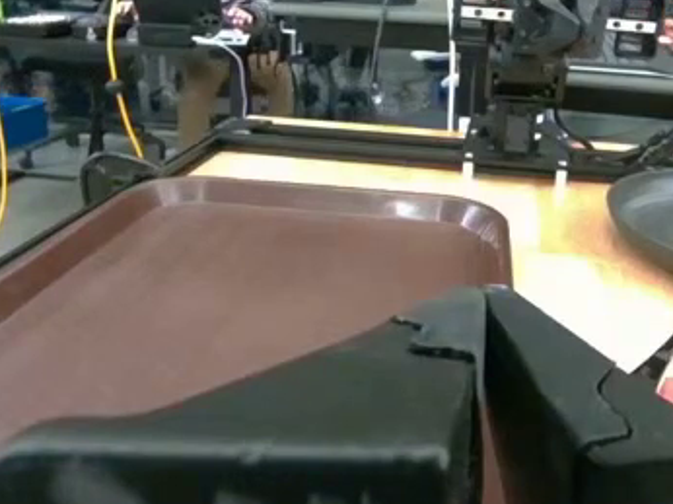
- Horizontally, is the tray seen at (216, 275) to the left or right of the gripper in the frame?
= left
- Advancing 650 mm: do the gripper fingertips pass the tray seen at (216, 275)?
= Yes
